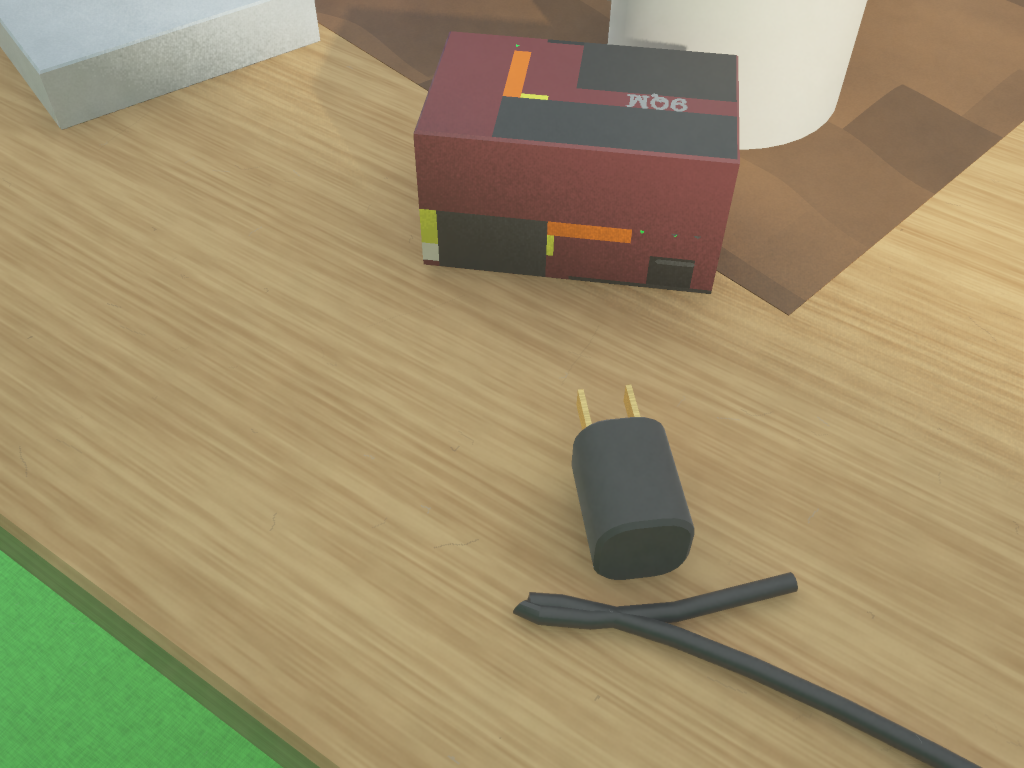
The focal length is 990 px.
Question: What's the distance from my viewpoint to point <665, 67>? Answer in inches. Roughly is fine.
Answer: 12 inches

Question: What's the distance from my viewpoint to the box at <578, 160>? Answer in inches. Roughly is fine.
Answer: 11 inches

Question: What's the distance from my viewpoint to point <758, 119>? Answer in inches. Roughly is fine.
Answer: 14 inches

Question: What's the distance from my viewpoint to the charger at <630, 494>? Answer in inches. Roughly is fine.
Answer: 9 inches

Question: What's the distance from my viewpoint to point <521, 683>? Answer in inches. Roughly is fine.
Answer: 9 inches

